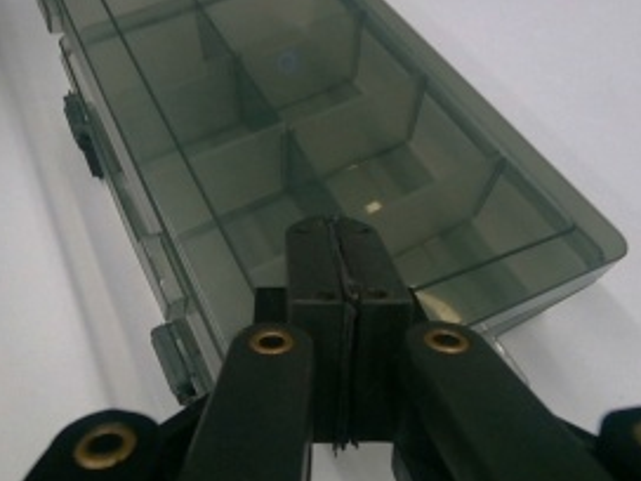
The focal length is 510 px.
What's the range from the camera to point (382, 196), in centimetres? Number only. Answer: 22.7
Who's closer to the camera, point (620, 211) or point (215, 178)? Answer: point (215, 178)
Camera-to-point (24, 286) range, in centimetres? Number only. Answer: 19.8
From where this photo was taken, how far away is point (401, 331), in centimetres? Number only. Answer: 7.7
How much distance separates the camera from point (430, 133), in centimetres? Number only. Answer: 22.6
Tell me the distance from the viewpoint to point (102, 246). (in centimetres) Number only. Answer: 20.9
